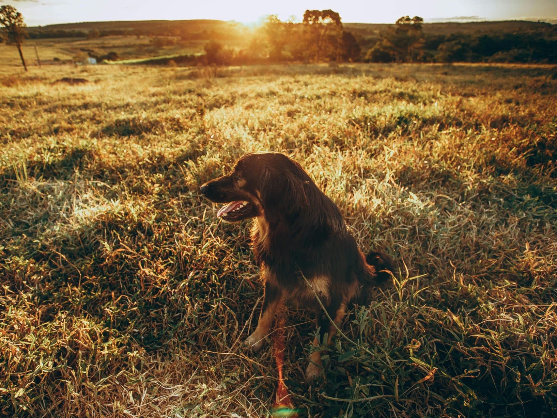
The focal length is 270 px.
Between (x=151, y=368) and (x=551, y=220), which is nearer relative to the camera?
(x=151, y=368)

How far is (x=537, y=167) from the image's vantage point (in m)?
3.94

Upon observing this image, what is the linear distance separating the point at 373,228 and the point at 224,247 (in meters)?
1.56

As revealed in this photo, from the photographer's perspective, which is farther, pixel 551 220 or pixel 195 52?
pixel 195 52

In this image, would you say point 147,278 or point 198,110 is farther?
point 198,110

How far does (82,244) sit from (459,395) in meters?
3.29

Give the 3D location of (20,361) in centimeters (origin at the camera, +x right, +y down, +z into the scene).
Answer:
(-175, 103, 175)

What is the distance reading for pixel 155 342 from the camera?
2.13 metres

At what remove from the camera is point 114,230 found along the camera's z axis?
2771 mm

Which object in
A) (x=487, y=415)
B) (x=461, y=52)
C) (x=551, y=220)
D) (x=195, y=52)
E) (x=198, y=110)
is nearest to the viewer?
(x=487, y=415)

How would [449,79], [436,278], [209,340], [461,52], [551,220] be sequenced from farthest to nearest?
1. [461,52]
2. [449,79]
3. [551,220]
4. [436,278]
5. [209,340]

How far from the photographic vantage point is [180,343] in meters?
2.10

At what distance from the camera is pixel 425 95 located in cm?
825

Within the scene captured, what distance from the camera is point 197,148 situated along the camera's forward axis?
437cm

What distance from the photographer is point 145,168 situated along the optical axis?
3.92 metres

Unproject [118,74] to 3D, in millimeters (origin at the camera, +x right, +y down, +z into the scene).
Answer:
(-12049, -10051, 19817)

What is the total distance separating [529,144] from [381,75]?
461 inches

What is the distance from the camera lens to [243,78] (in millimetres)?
14002

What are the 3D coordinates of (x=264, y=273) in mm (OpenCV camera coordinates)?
(-113, 495, 2101)

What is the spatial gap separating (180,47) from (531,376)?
55239 mm

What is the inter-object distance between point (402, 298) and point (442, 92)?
9094mm

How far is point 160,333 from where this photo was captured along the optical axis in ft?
7.09

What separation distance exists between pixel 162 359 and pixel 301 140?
3719 mm
